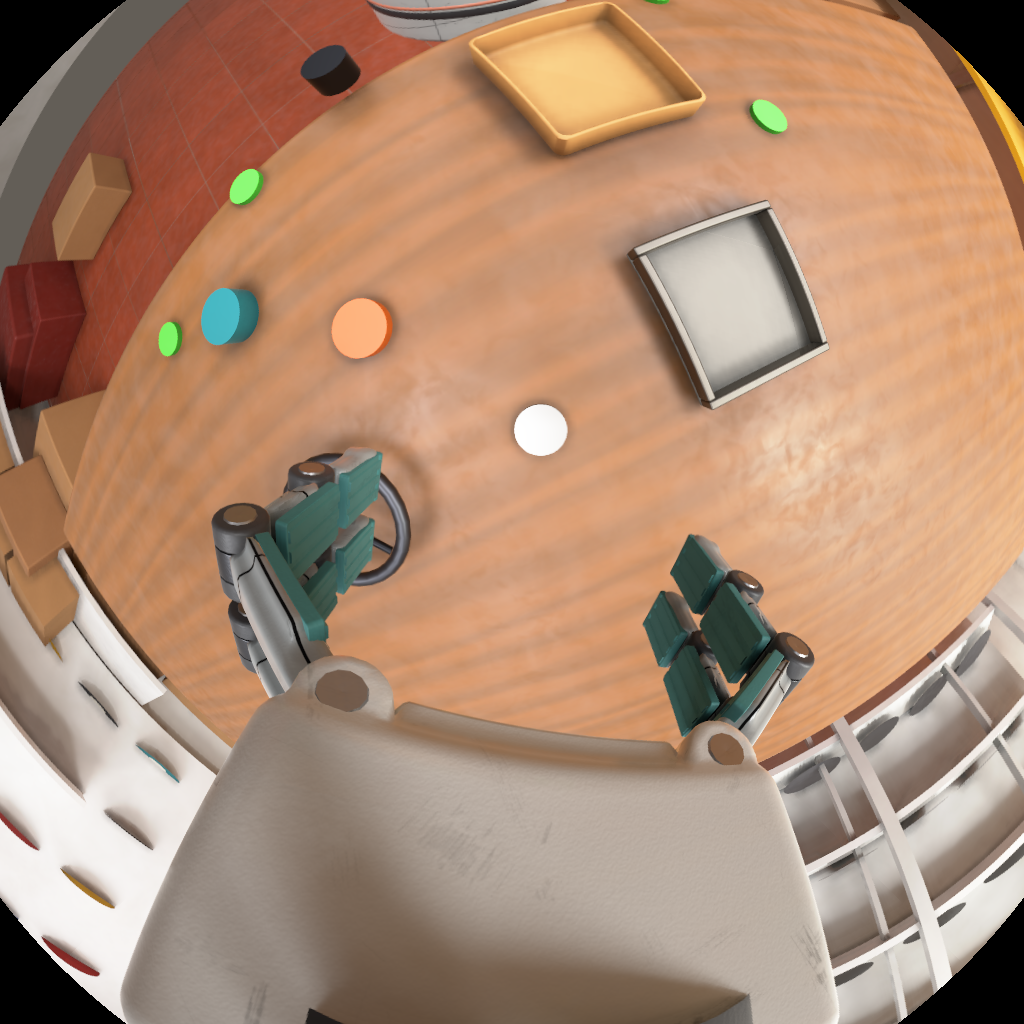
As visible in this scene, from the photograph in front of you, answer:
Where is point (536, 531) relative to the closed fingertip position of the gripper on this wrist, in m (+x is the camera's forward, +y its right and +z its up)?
(0.216, 0.018, -0.005)

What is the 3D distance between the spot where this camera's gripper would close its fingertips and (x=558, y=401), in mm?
199

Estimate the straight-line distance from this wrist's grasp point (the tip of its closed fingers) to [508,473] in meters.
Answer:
0.200

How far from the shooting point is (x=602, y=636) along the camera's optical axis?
0.414 meters

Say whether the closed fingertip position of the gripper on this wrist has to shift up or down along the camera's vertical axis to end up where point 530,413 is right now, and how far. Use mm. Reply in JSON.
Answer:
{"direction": "up", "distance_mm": 95}

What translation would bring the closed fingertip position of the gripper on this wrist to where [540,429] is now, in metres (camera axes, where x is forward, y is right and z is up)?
(0.170, 0.018, 0.083)

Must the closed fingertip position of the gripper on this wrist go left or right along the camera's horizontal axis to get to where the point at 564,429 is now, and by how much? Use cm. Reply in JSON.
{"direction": "right", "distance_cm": 3.8}

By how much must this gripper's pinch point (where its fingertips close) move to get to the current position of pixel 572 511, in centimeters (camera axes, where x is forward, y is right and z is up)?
(20.5, 5.0, 1.4)

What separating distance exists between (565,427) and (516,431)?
41 mm

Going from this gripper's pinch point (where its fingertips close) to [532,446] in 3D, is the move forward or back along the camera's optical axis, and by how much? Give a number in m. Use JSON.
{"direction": "forward", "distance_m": 0.176}

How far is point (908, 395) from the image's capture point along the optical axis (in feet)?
0.879

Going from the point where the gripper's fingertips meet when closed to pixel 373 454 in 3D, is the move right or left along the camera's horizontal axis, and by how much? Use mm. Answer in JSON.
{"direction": "left", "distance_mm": 54}

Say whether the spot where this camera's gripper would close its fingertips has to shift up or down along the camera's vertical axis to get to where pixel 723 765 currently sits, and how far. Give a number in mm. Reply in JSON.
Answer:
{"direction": "down", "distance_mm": 27}

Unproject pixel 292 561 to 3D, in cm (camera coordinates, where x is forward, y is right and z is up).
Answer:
(8.4, -5.4, -1.2)

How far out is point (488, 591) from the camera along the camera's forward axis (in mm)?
396

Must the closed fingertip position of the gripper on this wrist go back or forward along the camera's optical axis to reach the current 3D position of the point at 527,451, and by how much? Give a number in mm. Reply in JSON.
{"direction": "forward", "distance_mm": 178}

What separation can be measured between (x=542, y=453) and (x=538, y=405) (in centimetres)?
4.2

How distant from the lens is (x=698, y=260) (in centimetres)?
24.8

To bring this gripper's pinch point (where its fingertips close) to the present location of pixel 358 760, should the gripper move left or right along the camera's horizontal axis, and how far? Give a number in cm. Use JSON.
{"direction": "left", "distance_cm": 2.3}

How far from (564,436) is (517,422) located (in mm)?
41
